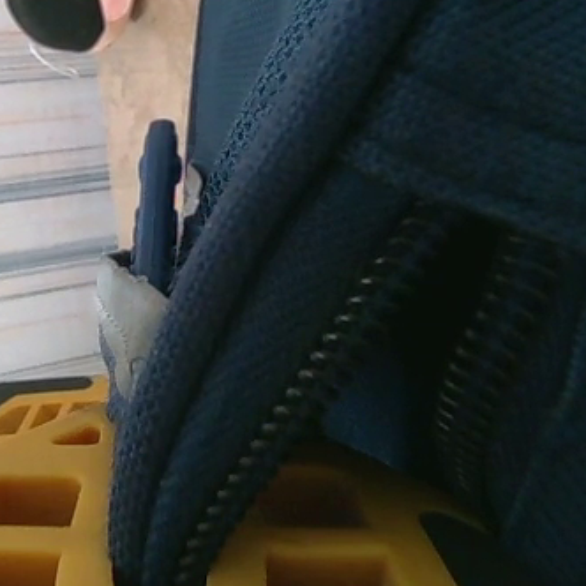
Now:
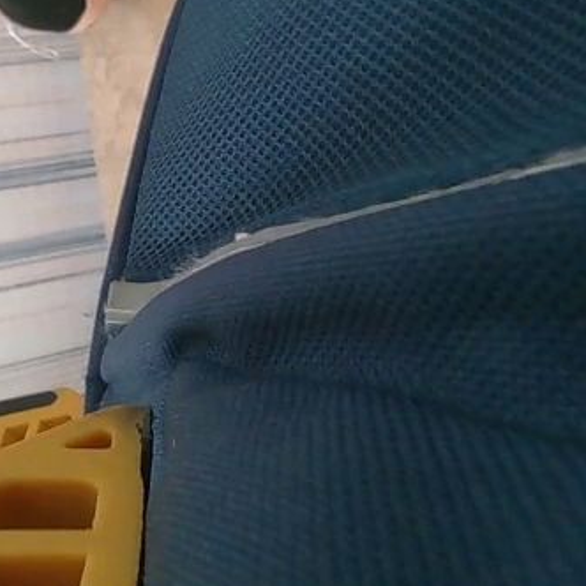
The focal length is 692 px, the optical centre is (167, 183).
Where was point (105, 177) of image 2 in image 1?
[118, 190]
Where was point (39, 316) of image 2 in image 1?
[52, 323]
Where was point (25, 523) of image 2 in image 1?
on the gripper
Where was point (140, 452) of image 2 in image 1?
on the gripper
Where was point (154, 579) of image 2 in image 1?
on the gripper
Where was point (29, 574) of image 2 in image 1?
on the gripper
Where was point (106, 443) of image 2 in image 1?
on the gripper
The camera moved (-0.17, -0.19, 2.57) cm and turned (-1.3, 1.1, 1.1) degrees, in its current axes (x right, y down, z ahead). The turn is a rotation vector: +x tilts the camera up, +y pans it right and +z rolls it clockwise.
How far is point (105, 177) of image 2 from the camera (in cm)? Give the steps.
In image 1: (118, 190)
Lens distortion: small
Without the rotation = (118, 190) rotated by (1.3, -1.1, -1.1) degrees = (105, 175)
Shift in y = 175 - 177 = -2 px, too small to triangulate
Estimated depth ≈ 60.6 cm
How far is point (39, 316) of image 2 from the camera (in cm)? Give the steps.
In image 1: (52, 323)
Lens distortion: small
Without the rotation = (52, 323) rotated by (1.3, -1.1, -1.1) degrees = (41, 309)
Shift in y = 309 - 316 = -7 px, too small to triangulate
Estimated depth ≈ 67.5 cm
